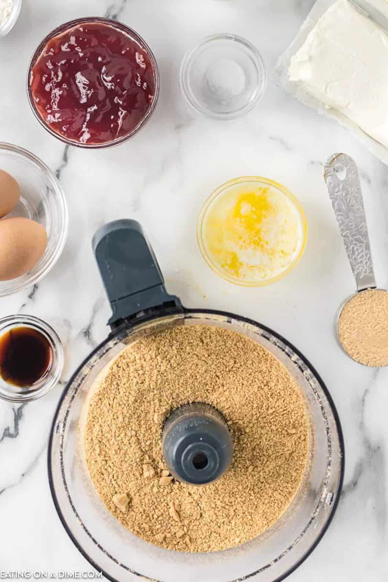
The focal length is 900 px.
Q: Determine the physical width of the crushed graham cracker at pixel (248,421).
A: About 16.4cm across.
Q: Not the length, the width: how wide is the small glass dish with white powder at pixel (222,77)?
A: Roughly 6.7cm.
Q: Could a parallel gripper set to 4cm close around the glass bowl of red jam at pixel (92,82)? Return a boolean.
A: false
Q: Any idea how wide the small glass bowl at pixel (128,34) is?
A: Somewhere near 9.8cm.
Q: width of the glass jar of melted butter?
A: Roughly 8.3cm.
